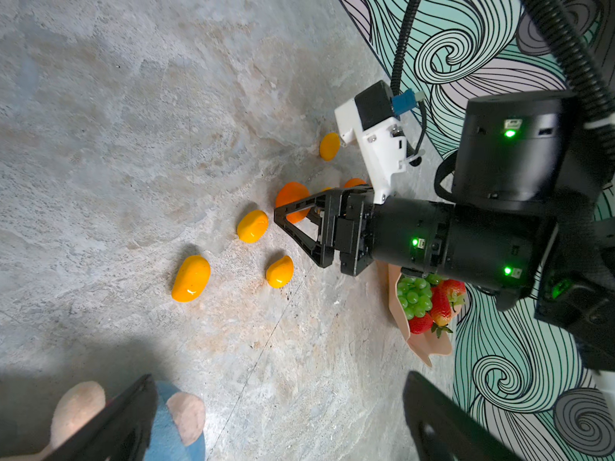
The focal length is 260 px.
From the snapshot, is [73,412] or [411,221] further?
[411,221]

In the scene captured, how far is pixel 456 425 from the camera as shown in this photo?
0.236ft

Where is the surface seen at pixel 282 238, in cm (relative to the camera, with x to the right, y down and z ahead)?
(-3.2, 1.0, 30.7)

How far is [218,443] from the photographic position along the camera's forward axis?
0.235 m

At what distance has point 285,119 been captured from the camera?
0.319m

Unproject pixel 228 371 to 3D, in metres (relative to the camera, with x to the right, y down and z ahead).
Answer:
(-0.079, 0.131, 0.246)

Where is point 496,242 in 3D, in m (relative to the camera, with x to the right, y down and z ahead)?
(0.124, 0.008, 0.186)

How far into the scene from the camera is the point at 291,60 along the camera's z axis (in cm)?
33.3

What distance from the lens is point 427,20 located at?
0.470 metres

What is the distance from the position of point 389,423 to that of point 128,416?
50.8 cm

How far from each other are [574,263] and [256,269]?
0.236 meters

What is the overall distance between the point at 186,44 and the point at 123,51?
5.9cm

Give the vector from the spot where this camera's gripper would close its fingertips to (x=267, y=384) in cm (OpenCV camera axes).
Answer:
(-3.6, 10.8, 18.6)

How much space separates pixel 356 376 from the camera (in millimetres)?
398

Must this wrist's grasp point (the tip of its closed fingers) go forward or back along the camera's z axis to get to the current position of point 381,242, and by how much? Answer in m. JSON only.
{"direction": "forward", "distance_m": 0.131}

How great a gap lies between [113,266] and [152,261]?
0.028 meters

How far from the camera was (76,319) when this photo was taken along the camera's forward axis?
165 mm

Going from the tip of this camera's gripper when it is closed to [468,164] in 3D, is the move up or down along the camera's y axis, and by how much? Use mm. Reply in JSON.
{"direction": "up", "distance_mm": 92}

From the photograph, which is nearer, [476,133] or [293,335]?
[476,133]

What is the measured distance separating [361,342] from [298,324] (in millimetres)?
145

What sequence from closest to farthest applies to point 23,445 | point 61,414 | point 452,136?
1. point 61,414
2. point 23,445
3. point 452,136

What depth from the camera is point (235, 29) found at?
274 millimetres

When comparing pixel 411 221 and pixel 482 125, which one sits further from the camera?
pixel 411 221

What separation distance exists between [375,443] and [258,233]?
39.4 cm

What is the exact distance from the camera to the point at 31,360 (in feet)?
0.482

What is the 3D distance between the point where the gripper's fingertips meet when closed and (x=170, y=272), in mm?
163

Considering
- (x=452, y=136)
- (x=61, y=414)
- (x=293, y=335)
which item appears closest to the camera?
(x=61, y=414)
